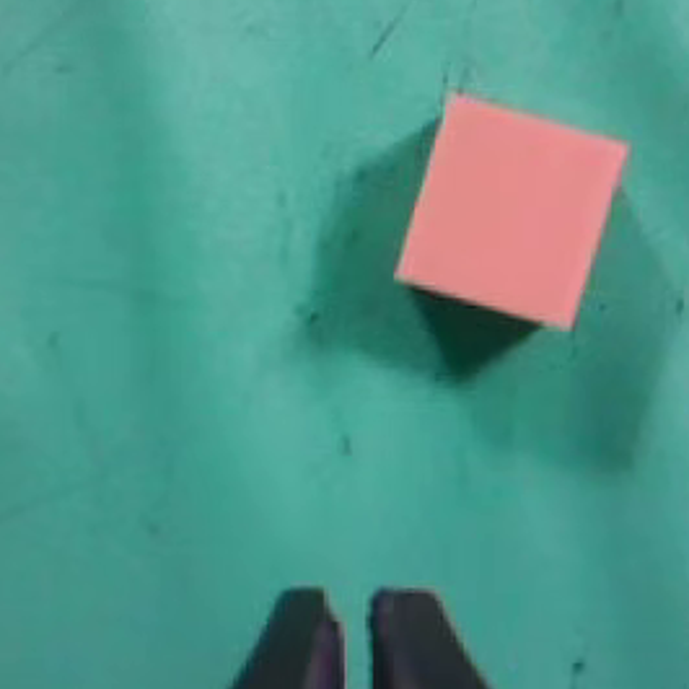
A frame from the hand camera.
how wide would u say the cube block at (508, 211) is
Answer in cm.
3.0 cm
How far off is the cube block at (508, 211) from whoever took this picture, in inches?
8.3 in
